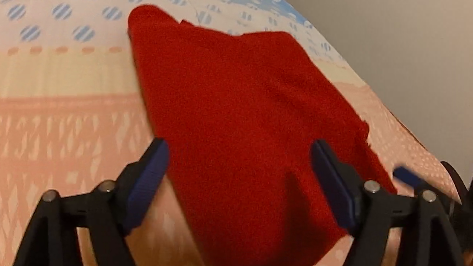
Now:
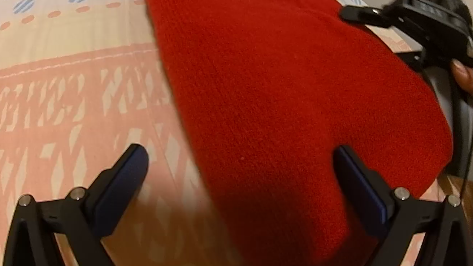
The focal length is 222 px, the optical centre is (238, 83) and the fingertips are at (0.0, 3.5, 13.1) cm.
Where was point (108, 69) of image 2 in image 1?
[118, 112]
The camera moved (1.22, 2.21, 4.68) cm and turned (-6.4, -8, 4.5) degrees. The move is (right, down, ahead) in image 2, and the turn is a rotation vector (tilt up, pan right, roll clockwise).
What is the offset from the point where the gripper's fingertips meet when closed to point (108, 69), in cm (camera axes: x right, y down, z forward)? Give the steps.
Same point in image 1: (118, 112)
Lens distortion: large, but it mostly cancels out here
Corrected for the turn = (118, 112) rotated by (6.4, 8, -4.5) degrees = (158, 94)
Disparity in x = 158 - 108 = 50 px
Pixels from centre = 158 - 238 = -80 px
Depth = (focal length * move right - pixels from centre * move ahead) / disparity = (222 * 1.22 - (-80) * 4.68) / 50 = (270.84 - (-374.4)) / 50 = 645.24 / 50 = 12.9 cm
Right of the camera: about -8.6 cm
Down from the camera: about -0.9 cm
From the fingertips = (right, down, depth) - fingertips = (-8.6, -0.9, 12.9) - (0.0, 3.5, 13.1) = (-8.6, -4.4, -0.2) cm
Would the fingertips close on that exact spot? no
